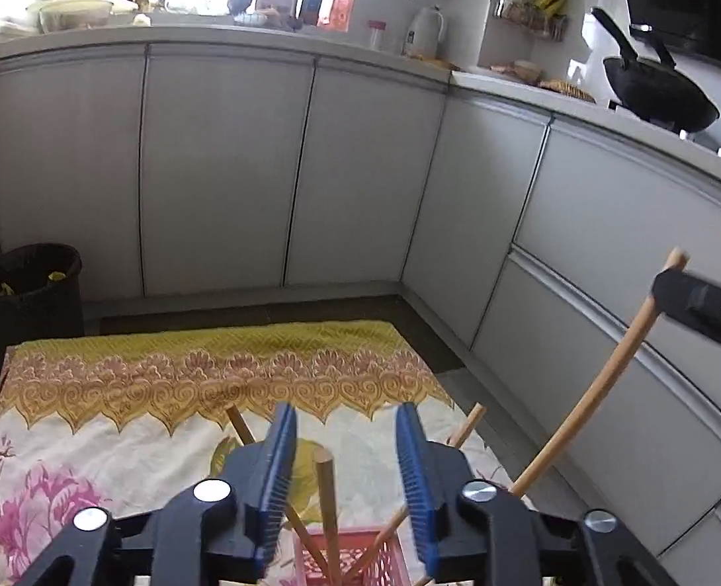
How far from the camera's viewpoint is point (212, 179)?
0.930 metres

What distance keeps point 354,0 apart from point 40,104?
119.3 cm

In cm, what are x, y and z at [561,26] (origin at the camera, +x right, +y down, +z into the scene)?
(78.0, -103.9, 118.8)

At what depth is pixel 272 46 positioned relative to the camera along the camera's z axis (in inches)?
32.02

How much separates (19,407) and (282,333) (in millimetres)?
390

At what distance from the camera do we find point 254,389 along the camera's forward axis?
19.47 inches

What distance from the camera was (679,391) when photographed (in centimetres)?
55.6

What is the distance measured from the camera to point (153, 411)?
41.7 centimetres

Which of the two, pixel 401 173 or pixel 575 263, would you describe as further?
pixel 401 173

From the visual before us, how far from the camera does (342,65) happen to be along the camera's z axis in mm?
916

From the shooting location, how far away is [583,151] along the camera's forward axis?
0.723 m

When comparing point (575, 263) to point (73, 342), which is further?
point (575, 263)

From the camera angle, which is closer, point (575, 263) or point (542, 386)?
point (575, 263)

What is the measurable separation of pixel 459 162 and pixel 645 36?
798 millimetres

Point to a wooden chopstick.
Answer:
[328,504]

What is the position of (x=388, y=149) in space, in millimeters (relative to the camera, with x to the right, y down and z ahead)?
(80, -405, 1098)

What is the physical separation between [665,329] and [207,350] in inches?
30.21

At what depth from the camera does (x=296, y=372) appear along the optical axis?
1.788ft
